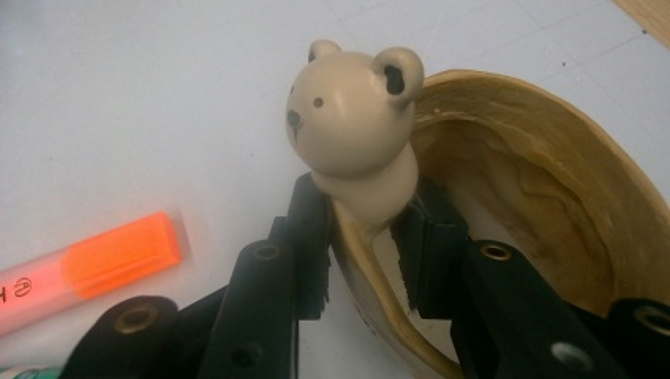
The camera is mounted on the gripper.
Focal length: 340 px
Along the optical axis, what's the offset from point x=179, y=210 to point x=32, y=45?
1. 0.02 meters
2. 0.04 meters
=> 2. 0.04 meters
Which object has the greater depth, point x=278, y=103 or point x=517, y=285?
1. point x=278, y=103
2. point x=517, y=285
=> 1. point x=278, y=103
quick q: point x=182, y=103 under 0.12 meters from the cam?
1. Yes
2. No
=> 2. No
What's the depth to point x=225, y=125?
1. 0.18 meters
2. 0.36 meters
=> 1. 0.18 meters
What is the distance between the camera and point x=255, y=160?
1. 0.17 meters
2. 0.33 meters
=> 1. 0.17 meters
